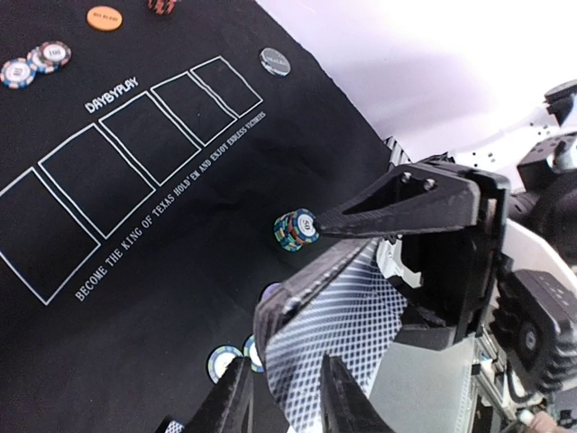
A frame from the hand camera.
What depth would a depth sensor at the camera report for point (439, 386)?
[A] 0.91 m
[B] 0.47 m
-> [B] 0.47 m
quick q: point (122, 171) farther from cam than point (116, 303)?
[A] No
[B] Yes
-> [B] Yes
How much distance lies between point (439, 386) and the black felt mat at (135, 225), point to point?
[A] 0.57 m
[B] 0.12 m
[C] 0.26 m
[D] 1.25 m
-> [A] 0.57 m
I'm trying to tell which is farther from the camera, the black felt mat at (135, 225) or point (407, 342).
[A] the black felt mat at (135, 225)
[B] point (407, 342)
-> [A] the black felt mat at (135, 225)
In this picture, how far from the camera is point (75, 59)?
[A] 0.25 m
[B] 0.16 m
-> [A] 0.25 m
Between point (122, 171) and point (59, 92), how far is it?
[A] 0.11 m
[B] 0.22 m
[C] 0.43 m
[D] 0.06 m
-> [A] 0.11 m
